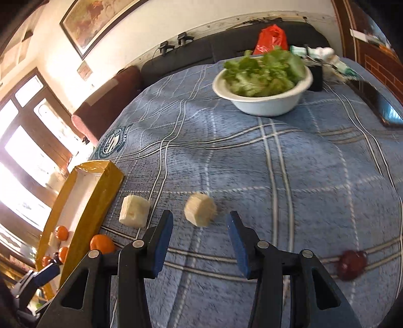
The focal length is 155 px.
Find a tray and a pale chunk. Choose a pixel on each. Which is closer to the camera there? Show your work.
Tray: pixel (100, 194), depth ≈ 20.9 cm
Pale chunk: pixel (200, 213), depth ≈ 13.6 cm
Depths: 13.6 < 20.9
Answer: pale chunk
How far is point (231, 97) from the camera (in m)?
0.176
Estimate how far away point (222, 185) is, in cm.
16.1
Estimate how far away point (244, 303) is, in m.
0.089
